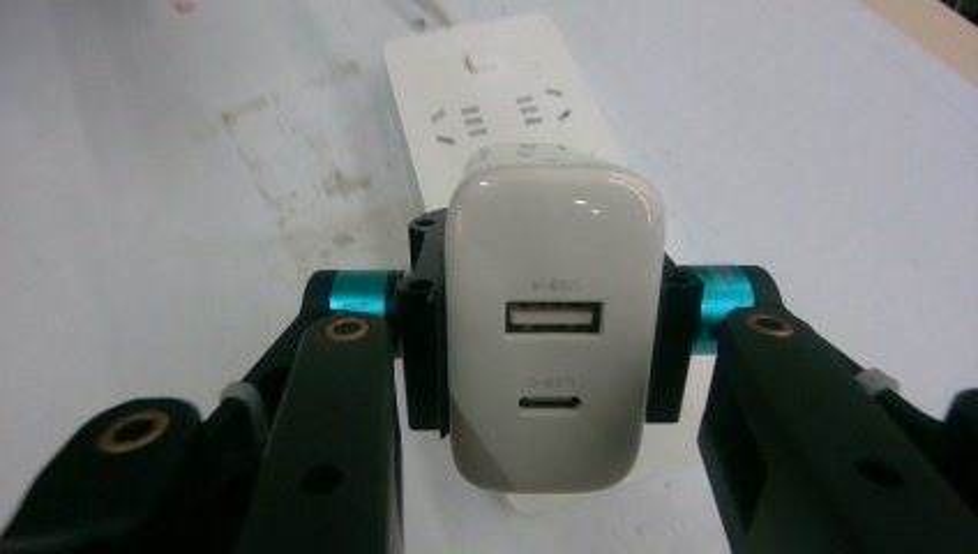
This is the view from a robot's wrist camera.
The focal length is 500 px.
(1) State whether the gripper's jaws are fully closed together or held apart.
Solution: Held apart, around an object
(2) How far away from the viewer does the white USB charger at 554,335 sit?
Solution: 84 millimeters.
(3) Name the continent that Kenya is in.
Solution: Africa
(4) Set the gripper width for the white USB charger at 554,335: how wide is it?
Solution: 34 millimeters.
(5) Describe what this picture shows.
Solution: A black gripper with teal accents holds a white USB charger above a white power strip on a pale surface.
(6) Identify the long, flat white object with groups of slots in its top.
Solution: A power strip
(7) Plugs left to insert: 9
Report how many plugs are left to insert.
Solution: There are 9 plugs left to insert.
